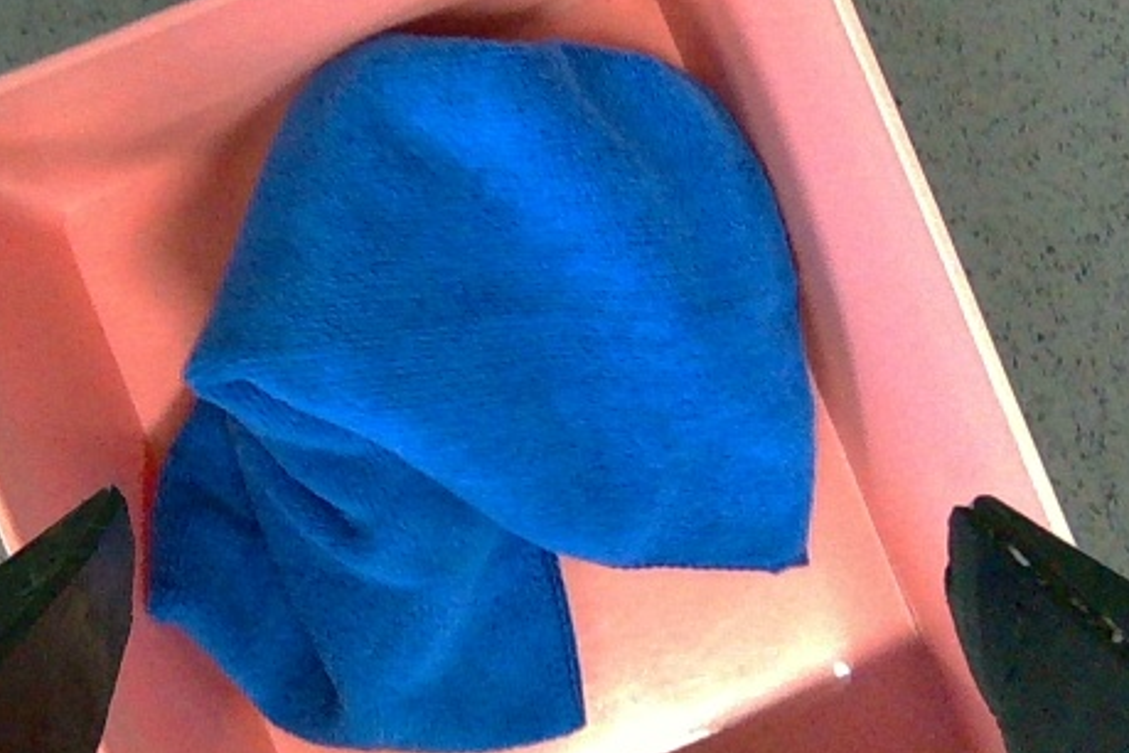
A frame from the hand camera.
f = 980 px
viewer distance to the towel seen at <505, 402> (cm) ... 27.7
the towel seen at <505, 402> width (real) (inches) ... 7.3
